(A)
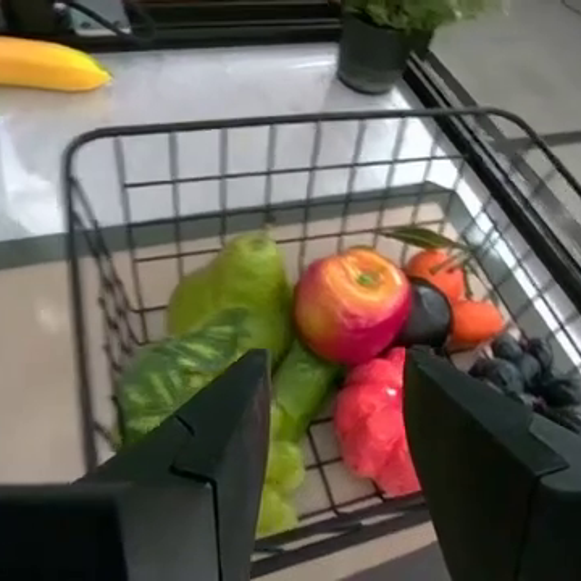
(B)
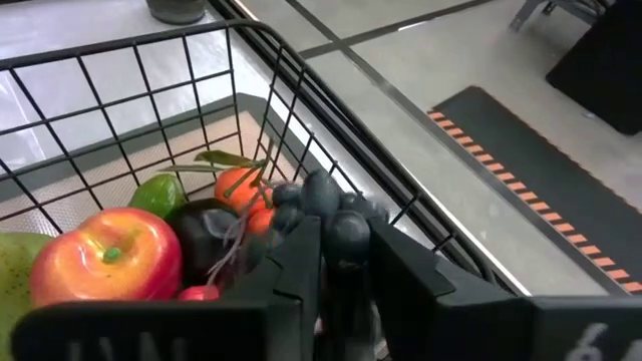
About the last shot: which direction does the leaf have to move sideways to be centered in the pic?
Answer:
Right
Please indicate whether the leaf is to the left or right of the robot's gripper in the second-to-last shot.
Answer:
Right
